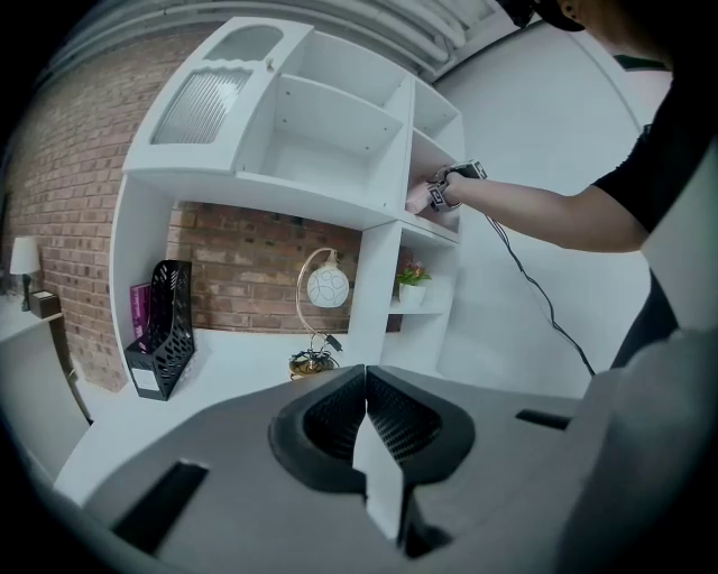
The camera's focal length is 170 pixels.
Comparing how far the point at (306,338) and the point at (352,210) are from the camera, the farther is the point at (306,338).
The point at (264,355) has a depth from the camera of 20.1 inches.
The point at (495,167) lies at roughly 21.8 inches from the camera.
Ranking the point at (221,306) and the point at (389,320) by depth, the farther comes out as the point at (389,320).
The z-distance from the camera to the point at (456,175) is 14.1 inches.
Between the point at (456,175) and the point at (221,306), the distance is 33.7 inches.
